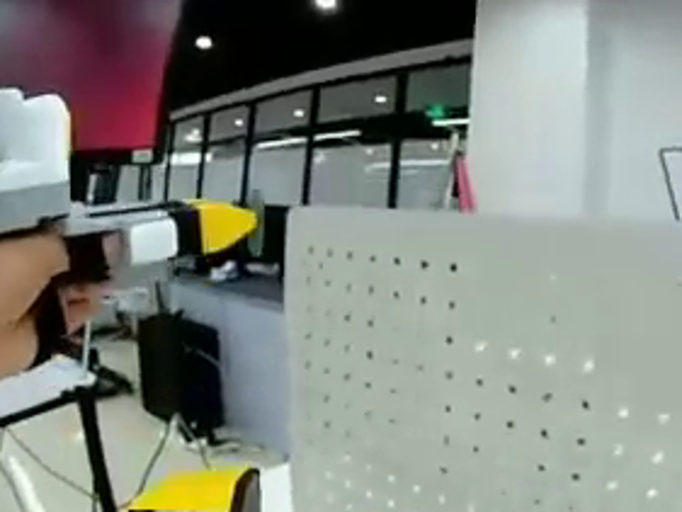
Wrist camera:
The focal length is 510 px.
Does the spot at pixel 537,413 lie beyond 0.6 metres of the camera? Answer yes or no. no
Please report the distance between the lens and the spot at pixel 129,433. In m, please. 2.456 metres
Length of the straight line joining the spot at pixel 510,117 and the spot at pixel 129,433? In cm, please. 266.8 centimetres
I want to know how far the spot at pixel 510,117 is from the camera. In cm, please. 260.8 centimetres
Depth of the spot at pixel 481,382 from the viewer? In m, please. 0.338 metres
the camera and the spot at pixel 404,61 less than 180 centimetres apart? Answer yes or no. no
